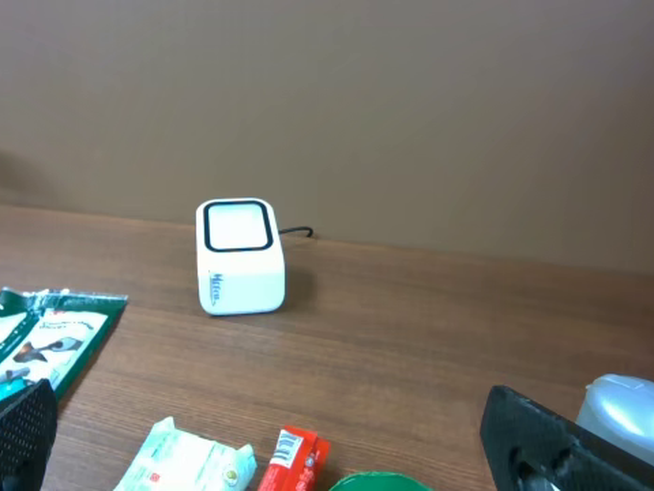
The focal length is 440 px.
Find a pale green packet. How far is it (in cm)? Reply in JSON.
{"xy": [184, 463], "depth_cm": 26.3}
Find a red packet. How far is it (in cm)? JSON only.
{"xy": [299, 456], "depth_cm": 26.8}
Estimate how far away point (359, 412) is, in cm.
34.3
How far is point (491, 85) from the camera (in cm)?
50.8
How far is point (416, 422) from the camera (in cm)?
33.5
